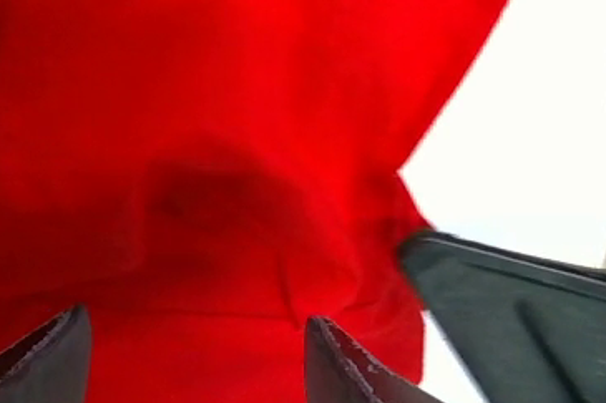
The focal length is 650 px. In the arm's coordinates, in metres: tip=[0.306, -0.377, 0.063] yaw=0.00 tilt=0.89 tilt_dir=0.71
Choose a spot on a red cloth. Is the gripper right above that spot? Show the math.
Red cloth: pixel (12, 83)
Spot straight below the gripper: (111, 282)
Offset right in the image ≈ -0.023 m
Offset up in the image ≈ 0.054 m
Image right, in the arm's axes = (cos(yaw), sin(yaw)) = (cos(0.00), sin(0.00)) = (1.000, 0.000)
Image up, in the arm's axes = (-sin(yaw), cos(yaw)) = (0.000, 1.000)
Move = offset right · image right + offset up · image up = -0.023 · (1.000, 0.000) + 0.054 · (0.000, 1.000) = (-0.023, 0.054) m
New position = tip + move = (0.306, -0.377) + (-0.023, 0.054) = (0.283, -0.323) m
Length of the move = √((-0.023)² + 0.054²) = 0.059 m
Lined up (within 0.02 m)? 0.059 ≥ 0.02, so no
